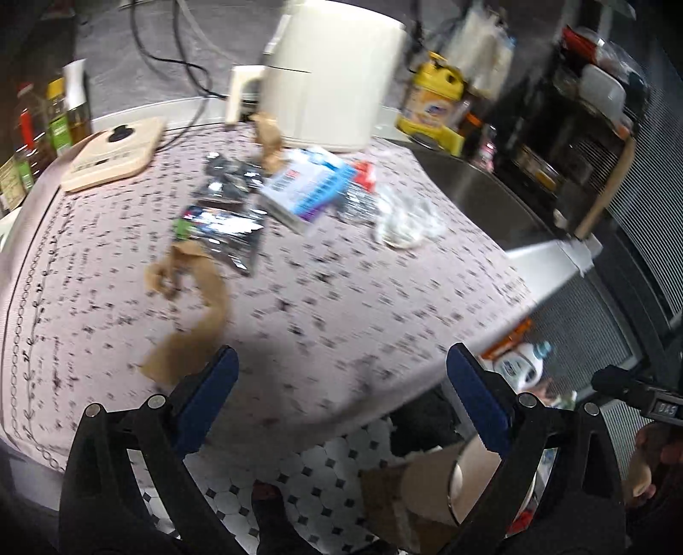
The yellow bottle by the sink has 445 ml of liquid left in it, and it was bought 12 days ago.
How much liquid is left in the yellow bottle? The yellow bottle has 445 ml of liquid left in it.
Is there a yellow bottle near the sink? Yes, there is.
Estimate depth: the worktop at (342, 299). In cm, please. 22.2 cm.
how much behind point (443, 74) is point (471, 118)
In cm, please. 13.7 cm.
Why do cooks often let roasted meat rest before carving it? Resting helps the meat keep its juices when it is cut.
Point (217, 360) is how far from the camera? In cm, please. 9.0 cm.
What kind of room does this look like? A kitchen with a sink
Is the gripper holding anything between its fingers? No, the gripper is open and isn't holding anything.
As seen in the photo, which lies farther from the camera: point (278, 278) or point (565, 305)? Point (565, 305).
